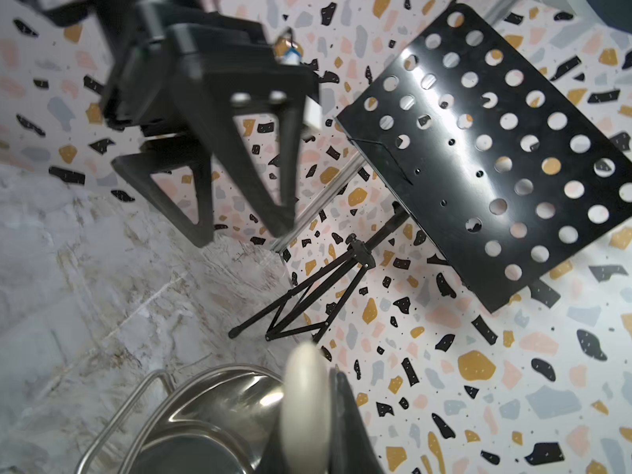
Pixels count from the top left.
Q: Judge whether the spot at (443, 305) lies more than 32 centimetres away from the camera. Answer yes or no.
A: yes
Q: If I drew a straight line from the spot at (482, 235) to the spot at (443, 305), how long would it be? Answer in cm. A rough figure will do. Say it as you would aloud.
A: twenty-four centimetres
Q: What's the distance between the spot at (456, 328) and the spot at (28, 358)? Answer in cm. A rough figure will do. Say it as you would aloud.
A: seventy centimetres
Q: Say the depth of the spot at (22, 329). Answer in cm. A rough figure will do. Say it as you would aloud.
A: thirty-four centimetres
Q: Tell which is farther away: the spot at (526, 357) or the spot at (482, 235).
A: the spot at (526, 357)
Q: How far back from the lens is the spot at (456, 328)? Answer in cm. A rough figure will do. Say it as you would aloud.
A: fifty-seven centimetres
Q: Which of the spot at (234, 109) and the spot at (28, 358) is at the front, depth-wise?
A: the spot at (234, 109)
